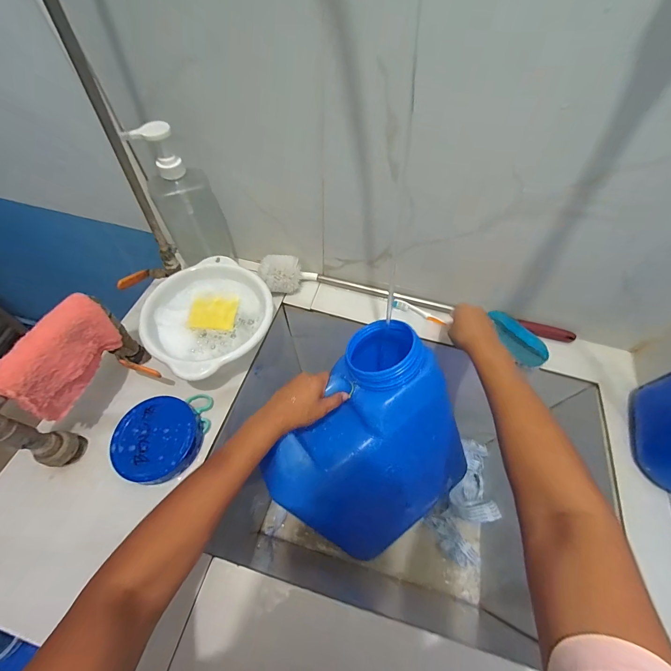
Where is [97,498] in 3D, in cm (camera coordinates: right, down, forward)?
(-34.3, 23.5, 46.2)

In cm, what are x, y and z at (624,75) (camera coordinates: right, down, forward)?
(27.4, -24.6, 30.3)

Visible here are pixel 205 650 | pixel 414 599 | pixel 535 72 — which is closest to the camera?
pixel 535 72

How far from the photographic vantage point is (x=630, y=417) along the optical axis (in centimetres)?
51.1

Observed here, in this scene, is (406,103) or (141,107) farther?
(141,107)

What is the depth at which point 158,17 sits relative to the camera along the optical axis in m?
0.40

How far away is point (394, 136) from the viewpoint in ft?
1.35

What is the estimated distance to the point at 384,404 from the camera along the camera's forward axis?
0.47 meters

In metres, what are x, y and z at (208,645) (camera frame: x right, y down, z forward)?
(-0.144, 0.353, 0.364)

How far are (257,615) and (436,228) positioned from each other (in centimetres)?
57.3

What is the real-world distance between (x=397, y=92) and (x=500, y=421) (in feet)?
1.30

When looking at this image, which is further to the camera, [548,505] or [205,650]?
[205,650]

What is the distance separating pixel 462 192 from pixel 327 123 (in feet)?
0.67

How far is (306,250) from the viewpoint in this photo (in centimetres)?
60.6

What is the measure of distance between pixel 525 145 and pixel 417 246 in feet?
0.62

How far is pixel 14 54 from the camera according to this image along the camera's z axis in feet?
2.95

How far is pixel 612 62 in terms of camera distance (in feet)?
0.98

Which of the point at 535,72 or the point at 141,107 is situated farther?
the point at 141,107

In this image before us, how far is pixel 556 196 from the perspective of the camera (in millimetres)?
402

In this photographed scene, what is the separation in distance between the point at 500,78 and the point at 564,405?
0.55 m

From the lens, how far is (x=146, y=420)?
0.47 meters

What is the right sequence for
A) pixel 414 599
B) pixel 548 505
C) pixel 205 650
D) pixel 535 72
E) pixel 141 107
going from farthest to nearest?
pixel 414 599 → pixel 141 107 → pixel 205 650 → pixel 535 72 → pixel 548 505
